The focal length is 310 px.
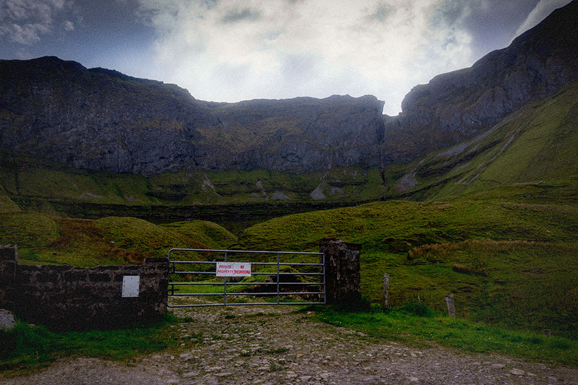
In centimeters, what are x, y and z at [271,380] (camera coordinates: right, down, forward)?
(-29, 312, 509)

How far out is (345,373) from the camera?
217 inches

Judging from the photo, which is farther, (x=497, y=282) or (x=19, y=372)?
(x=497, y=282)

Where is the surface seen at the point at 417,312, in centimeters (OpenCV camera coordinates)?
(481, 448, 1152)

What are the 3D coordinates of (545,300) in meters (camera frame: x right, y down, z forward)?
(10.95, 4.63, 13.13)

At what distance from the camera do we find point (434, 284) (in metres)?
19.4

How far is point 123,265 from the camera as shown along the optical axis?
8477mm

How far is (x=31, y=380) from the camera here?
196 inches

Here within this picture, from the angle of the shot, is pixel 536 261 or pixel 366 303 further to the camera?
pixel 536 261

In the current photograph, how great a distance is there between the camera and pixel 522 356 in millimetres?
6816

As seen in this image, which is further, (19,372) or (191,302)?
(191,302)

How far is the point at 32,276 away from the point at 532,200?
194 ft

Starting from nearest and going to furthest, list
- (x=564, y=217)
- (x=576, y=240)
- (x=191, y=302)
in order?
(x=191, y=302)
(x=576, y=240)
(x=564, y=217)

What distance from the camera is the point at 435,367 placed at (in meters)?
5.93

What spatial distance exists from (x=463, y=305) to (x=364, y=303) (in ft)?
23.1

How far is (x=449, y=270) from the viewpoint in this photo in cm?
2162

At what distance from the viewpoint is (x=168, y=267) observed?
9125mm

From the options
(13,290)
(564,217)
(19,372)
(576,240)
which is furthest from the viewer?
(564,217)

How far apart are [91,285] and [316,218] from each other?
45311 millimetres

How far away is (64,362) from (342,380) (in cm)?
512

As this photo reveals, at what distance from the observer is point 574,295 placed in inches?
503

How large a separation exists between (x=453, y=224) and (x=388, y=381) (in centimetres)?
3307

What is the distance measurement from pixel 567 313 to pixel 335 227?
33.8 meters
